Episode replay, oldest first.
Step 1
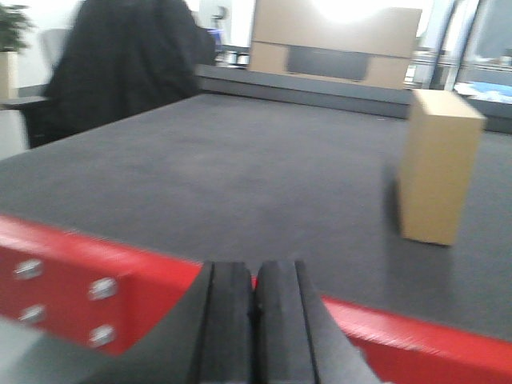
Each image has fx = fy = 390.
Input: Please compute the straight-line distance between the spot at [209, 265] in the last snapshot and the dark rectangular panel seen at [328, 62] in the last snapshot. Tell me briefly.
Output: About 1163mm, straight-line.
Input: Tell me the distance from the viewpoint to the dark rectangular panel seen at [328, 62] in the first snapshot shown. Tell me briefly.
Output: Roughly 1187mm from the viewpoint.
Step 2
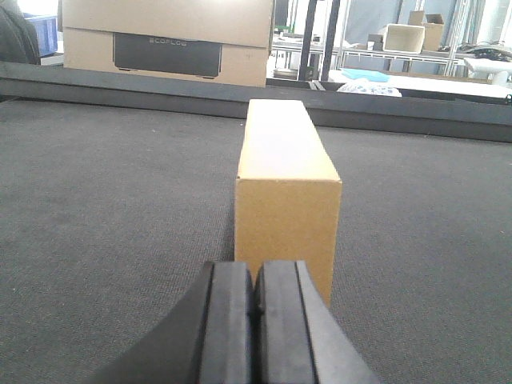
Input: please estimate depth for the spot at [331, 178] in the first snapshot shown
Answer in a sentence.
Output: It's about 630mm away.
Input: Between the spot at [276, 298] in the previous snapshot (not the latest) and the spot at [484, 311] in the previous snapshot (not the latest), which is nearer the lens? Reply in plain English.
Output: Going with the spot at [276, 298] in the previous snapshot (not the latest).
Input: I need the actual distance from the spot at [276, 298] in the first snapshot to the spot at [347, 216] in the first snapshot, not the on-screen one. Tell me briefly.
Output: Just about 422mm.
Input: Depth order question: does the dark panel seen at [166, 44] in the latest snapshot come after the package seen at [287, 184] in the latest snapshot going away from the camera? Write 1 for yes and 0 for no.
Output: 1
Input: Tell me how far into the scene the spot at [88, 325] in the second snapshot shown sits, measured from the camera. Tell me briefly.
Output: Maybe 302mm.
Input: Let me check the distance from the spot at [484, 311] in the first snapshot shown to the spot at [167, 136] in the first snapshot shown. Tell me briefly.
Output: Roughly 592mm.
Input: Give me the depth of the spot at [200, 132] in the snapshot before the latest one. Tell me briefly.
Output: About 830mm.
